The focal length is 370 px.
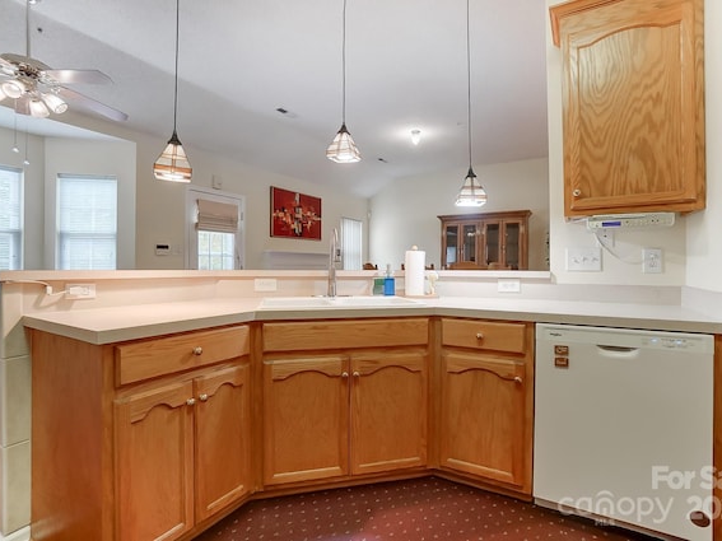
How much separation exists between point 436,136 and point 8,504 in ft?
16.0

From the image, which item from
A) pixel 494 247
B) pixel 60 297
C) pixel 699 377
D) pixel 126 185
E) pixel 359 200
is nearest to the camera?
pixel 699 377

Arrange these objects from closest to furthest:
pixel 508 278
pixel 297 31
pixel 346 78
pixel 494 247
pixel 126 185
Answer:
pixel 508 278 → pixel 297 31 → pixel 346 78 → pixel 126 185 → pixel 494 247

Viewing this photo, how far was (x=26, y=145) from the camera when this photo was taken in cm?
389

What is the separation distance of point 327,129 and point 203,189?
5.65 feet

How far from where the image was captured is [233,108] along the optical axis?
402 centimetres

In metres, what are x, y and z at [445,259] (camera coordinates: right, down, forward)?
(1.37, -0.19, 5.94)

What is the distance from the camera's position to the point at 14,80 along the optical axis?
2225 mm

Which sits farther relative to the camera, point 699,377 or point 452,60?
point 452,60

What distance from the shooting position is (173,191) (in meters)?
4.38

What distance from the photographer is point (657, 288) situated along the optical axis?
1.64 meters

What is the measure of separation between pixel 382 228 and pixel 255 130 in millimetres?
3318

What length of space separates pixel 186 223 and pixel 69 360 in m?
3.57

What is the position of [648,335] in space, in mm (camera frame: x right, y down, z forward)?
(1022, 230, 1270)

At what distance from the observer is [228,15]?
2533 millimetres

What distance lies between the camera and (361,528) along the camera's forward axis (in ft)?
4.67

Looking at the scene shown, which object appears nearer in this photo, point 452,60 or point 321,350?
point 321,350

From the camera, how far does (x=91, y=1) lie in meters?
2.46

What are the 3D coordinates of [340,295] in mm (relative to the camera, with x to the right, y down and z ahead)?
(-116, 149, 2177)

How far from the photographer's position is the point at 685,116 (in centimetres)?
136

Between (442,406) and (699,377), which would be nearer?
(699,377)

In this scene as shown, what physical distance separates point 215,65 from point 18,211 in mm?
2638

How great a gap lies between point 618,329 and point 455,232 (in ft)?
15.1
